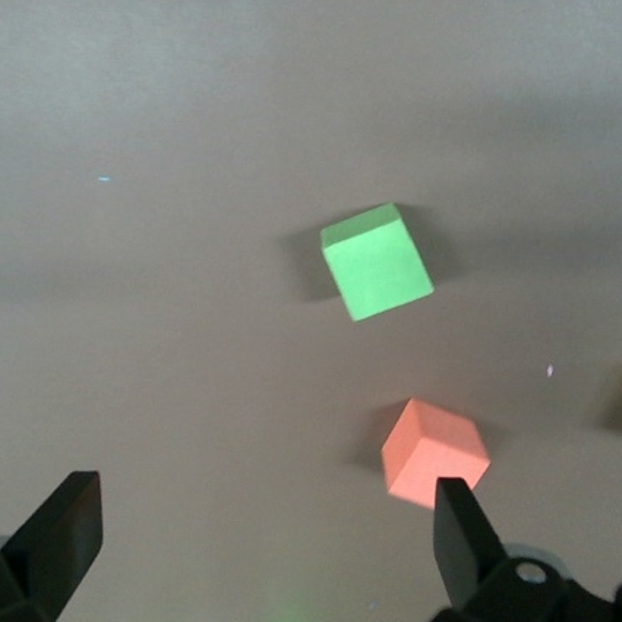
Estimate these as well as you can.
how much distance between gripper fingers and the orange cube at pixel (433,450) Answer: Close to 31.5 centimeters.
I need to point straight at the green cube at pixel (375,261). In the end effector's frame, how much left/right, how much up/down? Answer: You'd move 5.9 centimeters right and 6.2 centimeters up.
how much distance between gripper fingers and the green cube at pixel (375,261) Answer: Close to 25.1 centimeters.
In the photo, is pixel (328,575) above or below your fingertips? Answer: Pixel (328,575) appears below the fingertips in the photo.
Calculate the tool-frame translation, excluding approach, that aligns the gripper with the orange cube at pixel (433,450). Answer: Shift 11.3 centimeters right and 9.0 centimeters down.
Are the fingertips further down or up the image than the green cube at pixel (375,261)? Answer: The fingertips are further down in the image.
